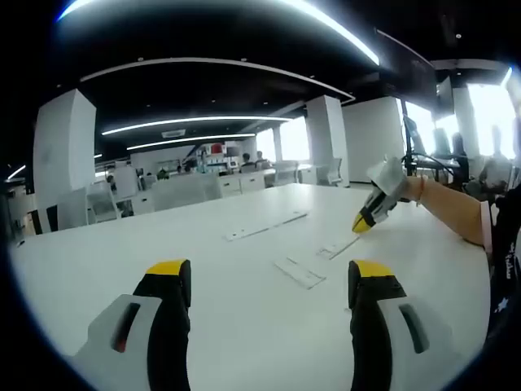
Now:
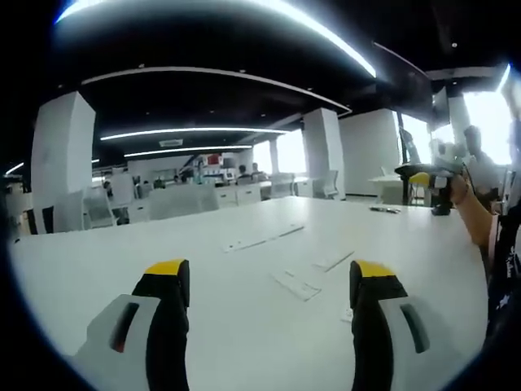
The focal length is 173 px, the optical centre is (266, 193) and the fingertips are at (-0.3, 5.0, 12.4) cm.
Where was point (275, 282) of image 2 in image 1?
[278, 269]
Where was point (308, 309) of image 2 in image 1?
[311, 297]
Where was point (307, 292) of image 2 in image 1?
[311, 279]
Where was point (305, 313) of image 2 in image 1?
[308, 301]
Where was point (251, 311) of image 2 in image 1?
[253, 299]
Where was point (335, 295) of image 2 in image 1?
[339, 283]
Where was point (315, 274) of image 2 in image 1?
[319, 262]
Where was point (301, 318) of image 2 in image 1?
[304, 306]
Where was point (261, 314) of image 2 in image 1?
[264, 301]
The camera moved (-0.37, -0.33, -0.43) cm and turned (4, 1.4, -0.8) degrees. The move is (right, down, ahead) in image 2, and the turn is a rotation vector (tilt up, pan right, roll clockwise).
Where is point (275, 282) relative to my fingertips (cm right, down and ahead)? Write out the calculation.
Match in image 1: (278, 269)
Lens distortion: small
Without the rotation = (278, 269) rotated by (-4, -1.4, 0.8) degrees = (273, 284)
Shift in x = 273 − 275 = -2 px, too small to triangulate
Estimated depth ≈ 29.2 cm
Right of the camera ≈ 1.7 cm
Down from the camera ≈ 16.7 cm
Offset = (right, down, depth) − fingertips = (1.7, 16.7, 29.2) − (-0.3, 5.0, 12.4) = (2.0, 11.7, 16.8) cm
Between the fingers? no
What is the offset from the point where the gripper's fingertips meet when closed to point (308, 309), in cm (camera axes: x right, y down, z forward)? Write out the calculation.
Match in image 1: (311, 297)
Lens distortion: too large to triangulate
Estimated depth ≈ 20.6 cm
Right of the camera ≈ 6.2 cm
Down from the camera ≈ 17.2 cm
Offset = (right, down, depth) − fingertips = (6.2, 17.2, 20.6) − (-0.3, 5.0, 12.4) = (6.5, 12.2, 8.2) cm
Between the fingers? no
